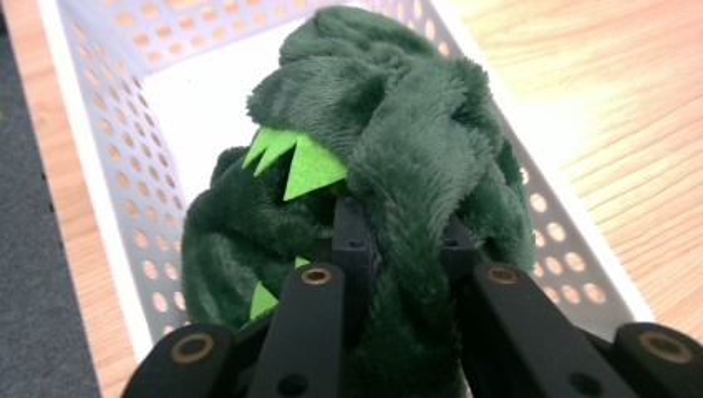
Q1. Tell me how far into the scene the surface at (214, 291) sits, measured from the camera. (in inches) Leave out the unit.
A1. 5

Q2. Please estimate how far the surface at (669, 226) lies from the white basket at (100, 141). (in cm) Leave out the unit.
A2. 31

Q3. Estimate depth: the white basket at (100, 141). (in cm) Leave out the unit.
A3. 15

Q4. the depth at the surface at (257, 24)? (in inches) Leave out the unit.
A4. 9

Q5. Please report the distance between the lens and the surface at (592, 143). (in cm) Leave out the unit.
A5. 23

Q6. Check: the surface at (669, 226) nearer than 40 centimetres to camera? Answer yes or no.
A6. yes

